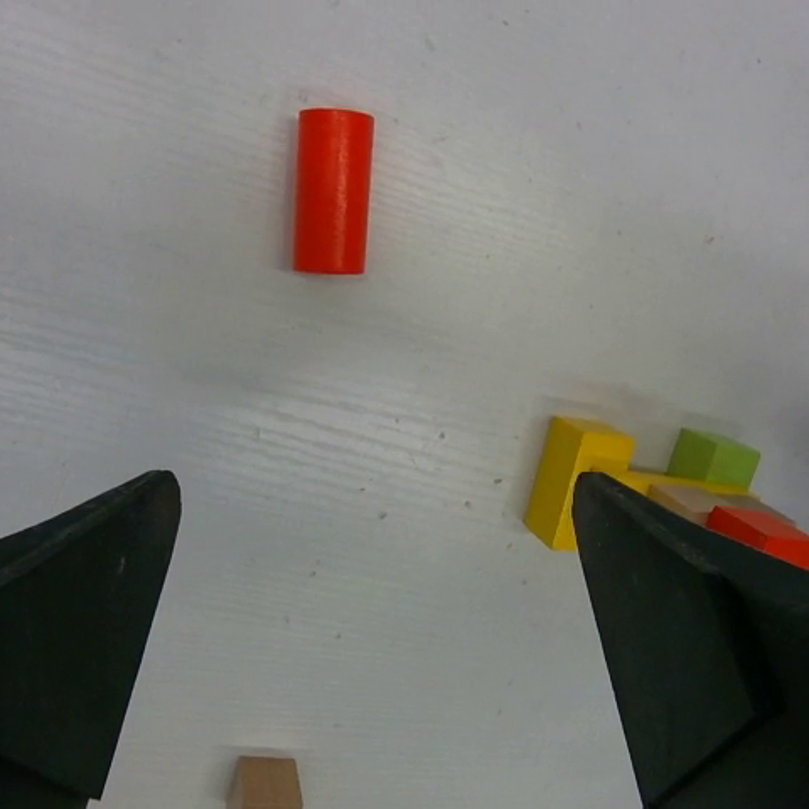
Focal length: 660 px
the red wooden cylinder at (332, 135) offset from gripper (L/R):
1.3 cm to the left
viewer distance to the green block at (703, 455):
28.2 cm
hand lateral shift for the yellow block at (580, 445):
7.7 cm to the right
gripper approach distance the yellow block at (580, 445):
7.9 cm
gap fingertips the red block at (759, 530):
14.9 cm
forward gap from the fingertips along the gripper's axis to the red wooden cylinder at (332, 135):
11.8 cm
